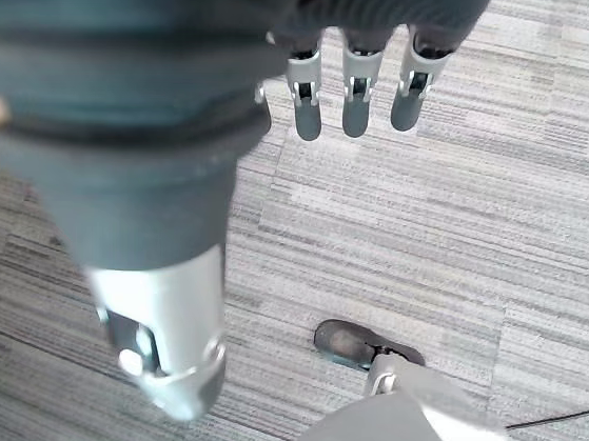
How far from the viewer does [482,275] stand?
0.522 metres

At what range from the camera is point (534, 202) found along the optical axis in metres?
0.534

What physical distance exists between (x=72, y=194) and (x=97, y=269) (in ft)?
0.056

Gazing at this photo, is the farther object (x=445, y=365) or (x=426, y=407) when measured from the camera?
(x=445, y=365)

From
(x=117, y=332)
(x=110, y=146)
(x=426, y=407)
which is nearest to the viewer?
(x=110, y=146)

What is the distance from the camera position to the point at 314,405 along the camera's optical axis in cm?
51.1

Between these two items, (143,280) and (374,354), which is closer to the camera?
(143,280)

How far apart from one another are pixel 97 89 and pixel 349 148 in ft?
1.812

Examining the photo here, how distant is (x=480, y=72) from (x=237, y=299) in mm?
564

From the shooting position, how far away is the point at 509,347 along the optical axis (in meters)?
0.502

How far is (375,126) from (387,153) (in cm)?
5.1

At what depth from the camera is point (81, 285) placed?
56.0cm

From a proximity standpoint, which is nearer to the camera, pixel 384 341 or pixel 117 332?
pixel 117 332

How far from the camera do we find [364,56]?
14.0 cm

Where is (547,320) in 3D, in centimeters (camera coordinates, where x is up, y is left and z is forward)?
(-15.1, -38.2, 50.4)

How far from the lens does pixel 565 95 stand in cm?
55.9

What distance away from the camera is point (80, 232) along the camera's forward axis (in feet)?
0.193

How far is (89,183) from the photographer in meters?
0.052

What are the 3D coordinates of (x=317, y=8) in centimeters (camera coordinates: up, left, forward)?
(4.7, -0.5, 7.5)

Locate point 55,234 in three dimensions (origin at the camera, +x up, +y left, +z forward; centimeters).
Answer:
(-2.4, 41.6, 58.0)

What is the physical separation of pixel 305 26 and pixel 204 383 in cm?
9.2

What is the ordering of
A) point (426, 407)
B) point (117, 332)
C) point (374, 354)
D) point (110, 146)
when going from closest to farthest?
point (110, 146) < point (117, 332) < point (426, 407) < point (374, 354)

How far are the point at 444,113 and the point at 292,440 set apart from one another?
0.583m
